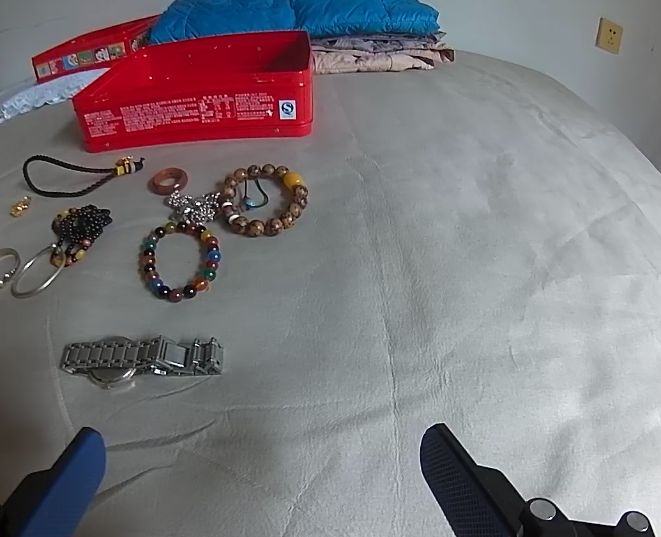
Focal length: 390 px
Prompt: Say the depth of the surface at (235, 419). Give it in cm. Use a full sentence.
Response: The surface at (235, 419) has a depth from the camera of 16.5 cm.

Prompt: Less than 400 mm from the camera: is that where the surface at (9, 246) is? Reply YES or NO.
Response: YES.

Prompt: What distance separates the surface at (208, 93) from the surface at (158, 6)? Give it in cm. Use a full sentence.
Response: The vector from the surface at (208, 93) to the surface at (158, 6) has a length of 64.6 cm.

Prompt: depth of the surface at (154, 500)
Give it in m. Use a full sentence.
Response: The surface at (154, 500) lies at roughly 0.132 m from the camera.

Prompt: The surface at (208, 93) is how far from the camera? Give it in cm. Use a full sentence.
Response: From the lens, the surface at (208, 93) is about 33.1 cm away.

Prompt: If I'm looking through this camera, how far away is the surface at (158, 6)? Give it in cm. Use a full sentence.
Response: From the lens, the surface at (158, 6) is about 70.2 cm away.

